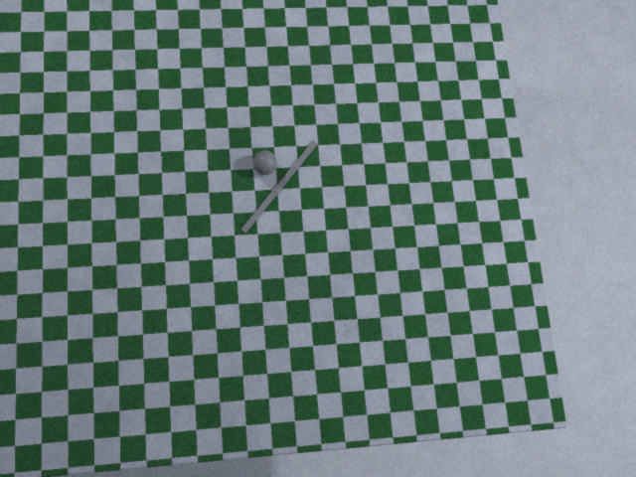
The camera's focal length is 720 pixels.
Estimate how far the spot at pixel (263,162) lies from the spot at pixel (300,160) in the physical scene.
7.4 centimetres.

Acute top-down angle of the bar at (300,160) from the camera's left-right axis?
54 deg.

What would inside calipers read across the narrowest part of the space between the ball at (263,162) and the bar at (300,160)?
1.9 centimetres.

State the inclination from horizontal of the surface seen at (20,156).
0 deg.

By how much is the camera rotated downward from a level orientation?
74 deg.

